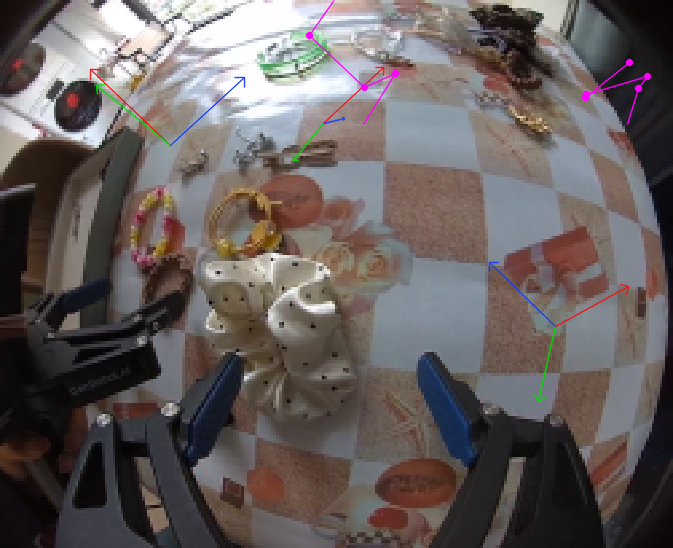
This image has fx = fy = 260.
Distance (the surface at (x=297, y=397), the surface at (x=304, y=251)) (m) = 0.09
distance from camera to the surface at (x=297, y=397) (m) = 0.13
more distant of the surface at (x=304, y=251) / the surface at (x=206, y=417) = surface at (x=304, y=251)
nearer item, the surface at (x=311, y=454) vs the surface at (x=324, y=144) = surface at (x=311, y=454)
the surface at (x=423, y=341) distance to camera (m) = 0.14
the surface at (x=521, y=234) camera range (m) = 0.13
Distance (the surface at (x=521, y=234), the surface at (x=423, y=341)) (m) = 0.09
